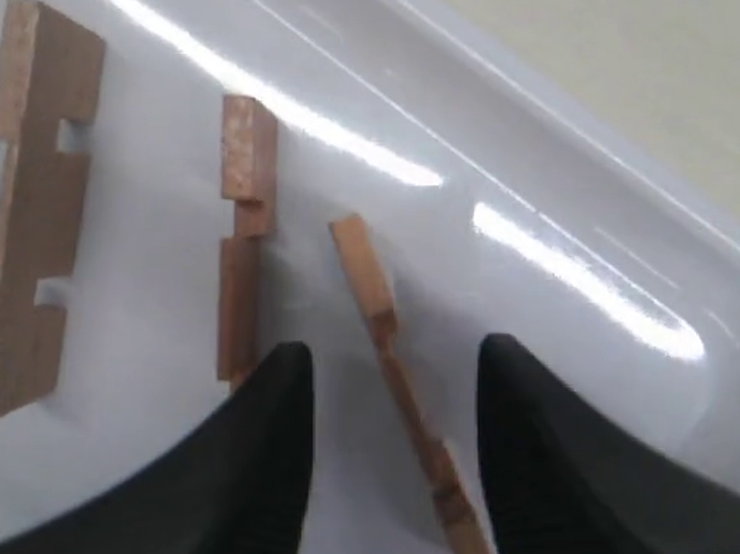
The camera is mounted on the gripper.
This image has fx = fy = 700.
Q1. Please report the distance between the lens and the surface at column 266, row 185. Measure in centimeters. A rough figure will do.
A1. I'd say 14cm.

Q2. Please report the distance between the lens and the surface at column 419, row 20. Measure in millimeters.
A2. 140mm, roughly.

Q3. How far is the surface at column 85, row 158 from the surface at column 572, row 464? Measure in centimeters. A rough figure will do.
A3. Looks like 11cm.

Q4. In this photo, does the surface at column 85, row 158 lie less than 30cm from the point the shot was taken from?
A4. Yes.

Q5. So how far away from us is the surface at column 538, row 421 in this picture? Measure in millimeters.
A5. I'd estimate 88mm.

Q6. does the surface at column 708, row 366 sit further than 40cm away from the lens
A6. No.

